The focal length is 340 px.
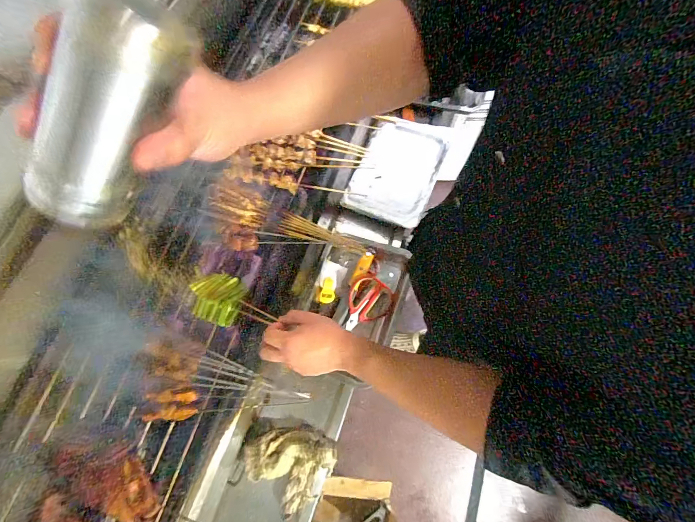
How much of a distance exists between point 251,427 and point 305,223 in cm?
43.7

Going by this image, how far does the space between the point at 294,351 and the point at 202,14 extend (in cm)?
76.6

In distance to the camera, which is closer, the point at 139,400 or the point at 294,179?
the point at 139,400

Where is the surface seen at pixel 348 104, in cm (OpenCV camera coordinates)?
(0.1, -16.9, 36.5)

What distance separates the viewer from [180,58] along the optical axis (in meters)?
0.190

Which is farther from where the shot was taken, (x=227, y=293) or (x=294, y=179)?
(x=294, y=179)

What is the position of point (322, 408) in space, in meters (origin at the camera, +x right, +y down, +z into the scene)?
(-0.056, 0.322, 0.741)

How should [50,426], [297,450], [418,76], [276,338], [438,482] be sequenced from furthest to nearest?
[438,482], [297,450], [50,426], [276,338], [418,76]

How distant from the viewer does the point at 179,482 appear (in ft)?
1.707

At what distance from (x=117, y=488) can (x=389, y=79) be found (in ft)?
2.197

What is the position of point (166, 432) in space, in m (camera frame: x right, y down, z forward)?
(-0.280, 0.265, 0.523)

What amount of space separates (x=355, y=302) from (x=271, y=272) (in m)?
0.219

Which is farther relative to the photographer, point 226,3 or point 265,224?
point 226,3

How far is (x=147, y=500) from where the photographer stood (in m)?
0.491

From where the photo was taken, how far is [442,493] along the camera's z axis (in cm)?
143.8

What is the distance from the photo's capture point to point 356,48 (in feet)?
1.115

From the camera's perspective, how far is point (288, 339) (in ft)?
1.578

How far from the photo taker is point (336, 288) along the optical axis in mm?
802

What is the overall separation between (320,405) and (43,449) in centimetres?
47.0

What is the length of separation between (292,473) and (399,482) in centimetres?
100.5

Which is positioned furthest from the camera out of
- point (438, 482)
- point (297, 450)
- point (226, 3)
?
point (438, 482)

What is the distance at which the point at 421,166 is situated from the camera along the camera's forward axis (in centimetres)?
86.4

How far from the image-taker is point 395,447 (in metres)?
1.567
